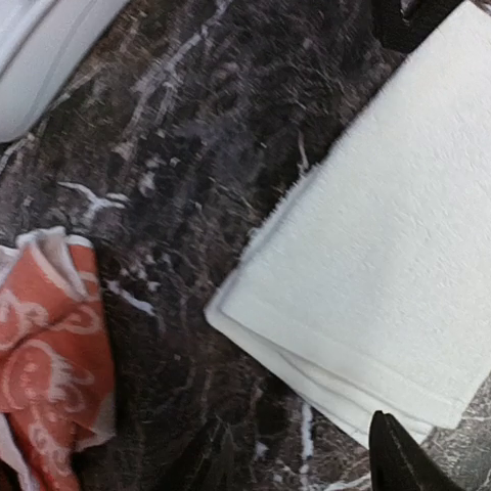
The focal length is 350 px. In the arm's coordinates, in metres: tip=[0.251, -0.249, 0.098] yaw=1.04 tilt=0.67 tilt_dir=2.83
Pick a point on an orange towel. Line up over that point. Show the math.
Orange towel: at (43, 363)
Going straight down, the gripper lands at: (324, 391)
Error right in the image: about -0.146 m
Error up in the image: about 0.006 m
Image right, in the arm's axes = (cos(yaw), sin(yaw)) = (cos(1.04), sin(1.04)) = (0.506, 0.862)
Image up, in the arm's axes = (-sin(yaw), cos(yaw)) = (-0.862, 0.506)
Move = error right * image right + error up * image up = -0.146 * (0.506, 0.862) + 0.006 * (-0.862, 0.506) = (-0.079, -0.123) m
Goal = tip + move = (0.251, -0.249) + (-0.079, -0.123) = (0.172, -0.372) m
Distance to move = sqrt((-0.079)^2 + (-0.123)^2) = 0.146 m
Lined up to begin with (within 0.02 m)? 0.146 >= 0.02, so no
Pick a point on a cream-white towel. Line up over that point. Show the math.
Cream-white towel: at (385, 288)
Going straight down, the gripper lands at: (324, 391)
Error right in the image: about 0.031 m
Error up in the image: about 0.048 m
Image right, in the arm's axes = (cos(yaw), sin(yaw)) = (cos(1.04), sin(1.04)) = (0.506, 0.862)
Image up, in the arm's axes = (-sin(yaw), cos(yaw)) = (-0.862, 0.506)
Move = error right * image right + error up * image up = 0.031 * (0.506, 0.862) + 0.048 * (-0.862, 0.506) = (-0.026, 0.051) m
Goal = tip + move = (0.251, -0.249) + (-0.026, 0.051) = (0.225, -0.198) m
Distance to move = sqrt((-0.026)^2 + 0.051^2) = 0.057 m
Lined up to begin with (within 0.02 m)? 0.057 >= 0.02, so no
